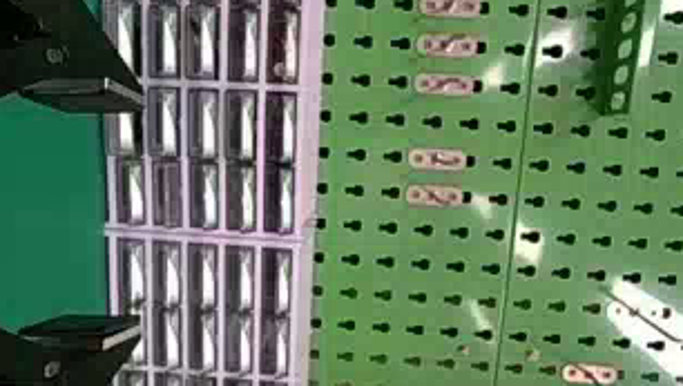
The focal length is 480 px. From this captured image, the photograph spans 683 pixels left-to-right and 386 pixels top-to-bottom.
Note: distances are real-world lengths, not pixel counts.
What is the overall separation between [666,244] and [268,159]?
59.9cm

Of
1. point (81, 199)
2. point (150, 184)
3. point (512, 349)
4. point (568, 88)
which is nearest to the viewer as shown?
point (81, 199)

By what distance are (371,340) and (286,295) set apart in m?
0.237

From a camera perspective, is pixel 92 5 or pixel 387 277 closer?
pixel 92 5

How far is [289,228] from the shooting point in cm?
56.3

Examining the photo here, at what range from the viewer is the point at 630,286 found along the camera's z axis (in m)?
0.712

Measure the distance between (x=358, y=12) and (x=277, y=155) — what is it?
0.881 feet

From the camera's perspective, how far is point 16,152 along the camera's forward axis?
0.418m

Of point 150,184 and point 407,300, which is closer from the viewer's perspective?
point 150,184

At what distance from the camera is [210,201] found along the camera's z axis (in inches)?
22.03

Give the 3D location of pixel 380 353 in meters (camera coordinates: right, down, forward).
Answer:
(0.062, 0.255, 0.752)

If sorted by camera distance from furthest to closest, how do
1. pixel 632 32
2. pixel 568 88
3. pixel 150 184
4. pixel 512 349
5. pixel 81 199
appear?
pixel 512 349 → pixel 568 88 → pixel 632 32 → pixel 150 184 → pixel 81 199

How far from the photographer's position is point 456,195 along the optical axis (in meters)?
0.709

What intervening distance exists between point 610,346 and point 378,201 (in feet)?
1.400

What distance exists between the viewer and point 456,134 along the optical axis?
27.57 inches

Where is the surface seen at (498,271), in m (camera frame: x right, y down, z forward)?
(0.241, 0.120, 0.730)

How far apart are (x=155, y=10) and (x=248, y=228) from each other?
26.4cm

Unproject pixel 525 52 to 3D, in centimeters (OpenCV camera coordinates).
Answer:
(25.9, -19.8, 68.1)

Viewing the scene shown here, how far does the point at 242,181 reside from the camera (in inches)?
21.96

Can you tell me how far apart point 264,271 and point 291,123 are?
177mm

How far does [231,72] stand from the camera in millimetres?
551

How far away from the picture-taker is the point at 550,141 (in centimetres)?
69.2

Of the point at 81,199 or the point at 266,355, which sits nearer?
the point at 81,199
